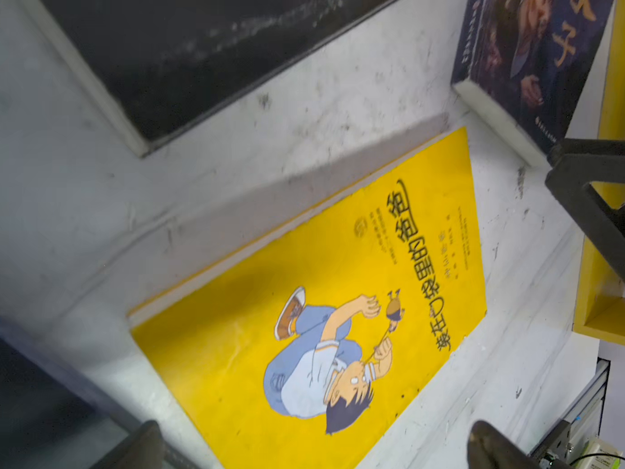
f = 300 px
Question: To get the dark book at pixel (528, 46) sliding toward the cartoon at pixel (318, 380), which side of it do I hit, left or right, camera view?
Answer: Right

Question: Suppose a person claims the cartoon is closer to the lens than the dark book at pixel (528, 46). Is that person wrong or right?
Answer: Right

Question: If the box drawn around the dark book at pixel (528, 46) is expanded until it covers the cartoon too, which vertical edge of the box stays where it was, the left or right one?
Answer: Right

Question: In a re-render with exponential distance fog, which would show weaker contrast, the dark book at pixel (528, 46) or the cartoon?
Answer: The dark book

